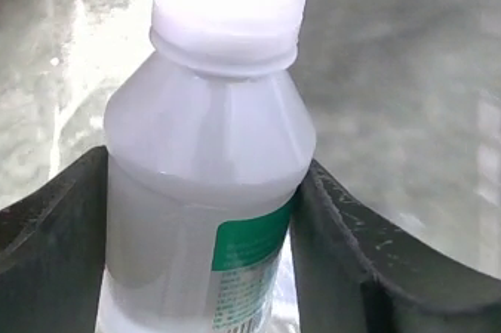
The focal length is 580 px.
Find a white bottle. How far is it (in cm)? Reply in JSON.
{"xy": [220, 105], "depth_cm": 11.1}
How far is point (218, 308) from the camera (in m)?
0.130
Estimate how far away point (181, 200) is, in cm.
11.3
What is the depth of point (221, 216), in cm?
11.5
